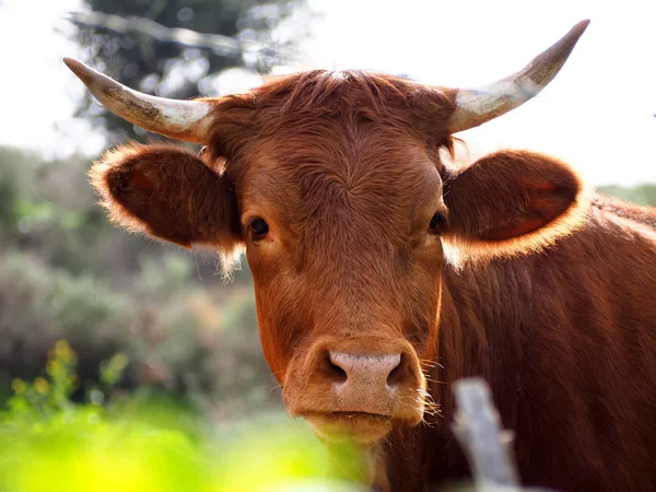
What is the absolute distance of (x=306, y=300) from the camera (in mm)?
3545

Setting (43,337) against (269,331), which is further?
(43,337)

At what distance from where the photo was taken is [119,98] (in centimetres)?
389

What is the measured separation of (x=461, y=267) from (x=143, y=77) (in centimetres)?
1772

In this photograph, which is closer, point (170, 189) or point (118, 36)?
point (170, 189)

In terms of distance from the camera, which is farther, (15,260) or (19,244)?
(19,244)

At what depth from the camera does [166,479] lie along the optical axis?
3.79 feet

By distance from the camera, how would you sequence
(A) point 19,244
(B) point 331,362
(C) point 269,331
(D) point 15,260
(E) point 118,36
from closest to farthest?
(B) point 331,362
(C) point 269,331
(E) point 118,36
(D) point 15,260
(A) point 19,244

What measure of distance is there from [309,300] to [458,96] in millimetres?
1324

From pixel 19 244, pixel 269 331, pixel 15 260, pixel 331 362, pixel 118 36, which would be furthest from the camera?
pixel 19 244

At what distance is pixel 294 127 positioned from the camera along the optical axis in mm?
3957

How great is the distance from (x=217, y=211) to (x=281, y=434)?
7.73 ft

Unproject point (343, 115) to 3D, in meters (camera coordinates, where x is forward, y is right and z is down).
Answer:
(3.96, 0.07, -0.60)

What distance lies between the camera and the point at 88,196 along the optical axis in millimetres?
24312

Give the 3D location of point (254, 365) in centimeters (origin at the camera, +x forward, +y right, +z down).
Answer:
(1775, -152, 247)

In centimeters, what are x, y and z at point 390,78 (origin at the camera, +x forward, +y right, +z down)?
(427, 31, -83)

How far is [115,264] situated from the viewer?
79.4 ft

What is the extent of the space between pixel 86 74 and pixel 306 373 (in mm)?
1636

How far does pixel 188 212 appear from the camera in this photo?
4078 millimetres

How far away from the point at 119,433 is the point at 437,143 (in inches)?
101

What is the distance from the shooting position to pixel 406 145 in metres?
3.88

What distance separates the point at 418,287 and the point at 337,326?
1.86 feet

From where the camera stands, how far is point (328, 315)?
3.34 m
